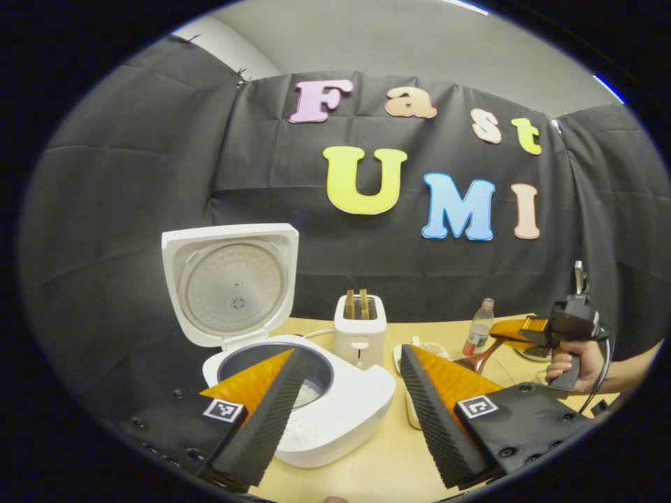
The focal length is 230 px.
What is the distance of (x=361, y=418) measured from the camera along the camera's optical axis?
0.681ft

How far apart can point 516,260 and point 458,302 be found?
1.301 feet

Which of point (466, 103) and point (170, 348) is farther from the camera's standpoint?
point (466, 103)

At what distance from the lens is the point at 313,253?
0.904m

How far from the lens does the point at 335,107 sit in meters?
0.833

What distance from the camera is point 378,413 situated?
22.9 centimetres

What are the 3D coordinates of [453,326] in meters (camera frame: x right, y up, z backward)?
(0.465, -0.338, -0.747)

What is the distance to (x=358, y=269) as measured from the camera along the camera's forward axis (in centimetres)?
91.0

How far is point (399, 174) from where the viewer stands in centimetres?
85.2

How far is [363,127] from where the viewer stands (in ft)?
2.756

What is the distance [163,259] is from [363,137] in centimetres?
90.3

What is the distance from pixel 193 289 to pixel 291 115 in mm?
957

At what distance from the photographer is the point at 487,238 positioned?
843 millimetres

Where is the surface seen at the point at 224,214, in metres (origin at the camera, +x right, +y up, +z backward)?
(-0.487, 0.186, -0.882)

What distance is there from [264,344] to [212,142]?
0.966m

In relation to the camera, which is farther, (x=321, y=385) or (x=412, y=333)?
(x=412, y=333)

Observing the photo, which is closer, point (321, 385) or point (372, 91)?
point (321, 385)

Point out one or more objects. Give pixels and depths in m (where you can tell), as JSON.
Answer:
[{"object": "cooker", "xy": [319, 412], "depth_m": 0.227}, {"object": "bench", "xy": [381, 461]}, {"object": "spoon", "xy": [479, 360]}]
